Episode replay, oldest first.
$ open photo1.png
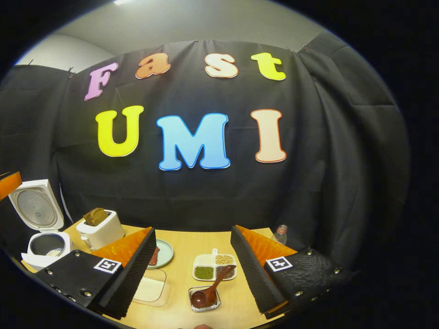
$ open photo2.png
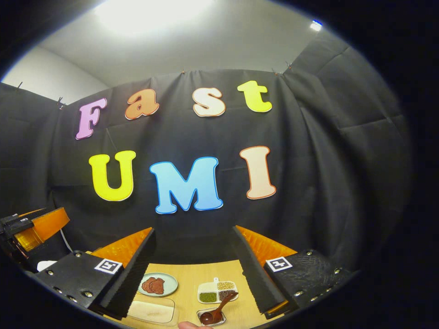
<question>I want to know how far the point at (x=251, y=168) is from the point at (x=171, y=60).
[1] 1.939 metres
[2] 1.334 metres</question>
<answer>[1] 1.939 metres</answer>
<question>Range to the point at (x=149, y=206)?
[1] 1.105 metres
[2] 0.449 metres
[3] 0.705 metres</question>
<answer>[3] 0.705 metres</answer>
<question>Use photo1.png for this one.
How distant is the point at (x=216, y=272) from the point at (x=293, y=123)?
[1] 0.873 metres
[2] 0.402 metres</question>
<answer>[1] 0.873 metres</answer>
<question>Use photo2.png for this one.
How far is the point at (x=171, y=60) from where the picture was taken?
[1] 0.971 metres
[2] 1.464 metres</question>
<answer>[2] 1.464 metres</answer>
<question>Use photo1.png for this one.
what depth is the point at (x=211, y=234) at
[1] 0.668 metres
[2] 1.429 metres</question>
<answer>[1] 0.668 metres</answer>
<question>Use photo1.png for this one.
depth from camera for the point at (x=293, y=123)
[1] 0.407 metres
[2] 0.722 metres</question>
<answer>[2] 0.722 metres</answer>
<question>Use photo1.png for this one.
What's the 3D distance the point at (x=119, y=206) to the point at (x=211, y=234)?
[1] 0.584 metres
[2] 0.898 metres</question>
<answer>[1] 0.584 metres</answer>
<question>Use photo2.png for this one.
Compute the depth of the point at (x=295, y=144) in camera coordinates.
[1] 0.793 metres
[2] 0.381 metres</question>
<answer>[1] 0.793 metres</answer>
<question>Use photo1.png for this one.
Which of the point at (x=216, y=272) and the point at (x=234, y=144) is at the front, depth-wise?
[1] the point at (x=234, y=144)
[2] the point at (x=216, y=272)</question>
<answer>[2] the point at (x=216, y=272)</answer>
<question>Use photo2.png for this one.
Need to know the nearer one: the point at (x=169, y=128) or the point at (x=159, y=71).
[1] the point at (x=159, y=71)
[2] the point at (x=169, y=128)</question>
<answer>[2] the point at (x=169, y=128)</answer>
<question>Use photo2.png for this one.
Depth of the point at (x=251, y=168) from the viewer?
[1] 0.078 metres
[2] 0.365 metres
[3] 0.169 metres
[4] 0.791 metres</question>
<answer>[4] 0.791 metres</answer>
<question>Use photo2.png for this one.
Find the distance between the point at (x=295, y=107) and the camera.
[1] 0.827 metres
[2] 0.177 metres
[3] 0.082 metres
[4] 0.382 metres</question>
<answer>[1] 0.827 metres</answer>
